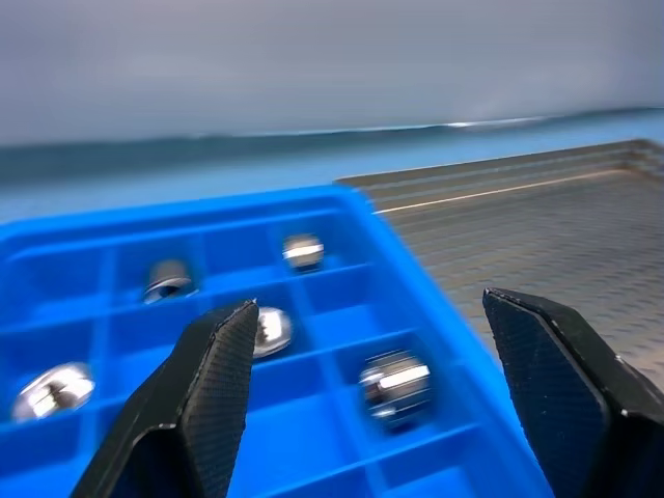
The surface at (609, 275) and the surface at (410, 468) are 270 millimetres apart.
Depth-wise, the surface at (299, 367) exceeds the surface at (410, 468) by 30 millimetres.
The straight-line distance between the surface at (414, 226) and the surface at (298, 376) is 212 millimetres.
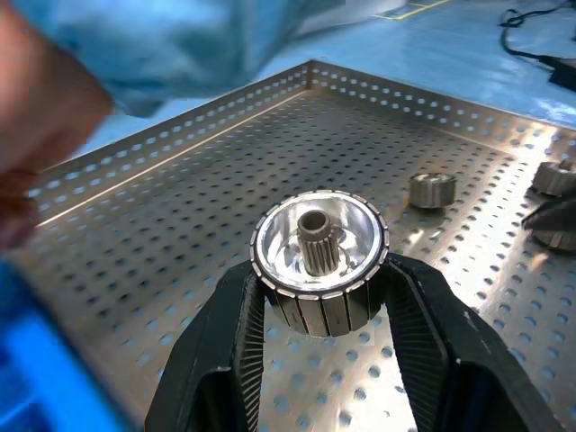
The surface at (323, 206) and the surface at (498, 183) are 300 millimetres apart.
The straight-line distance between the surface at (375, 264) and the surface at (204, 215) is 236 millimetres.
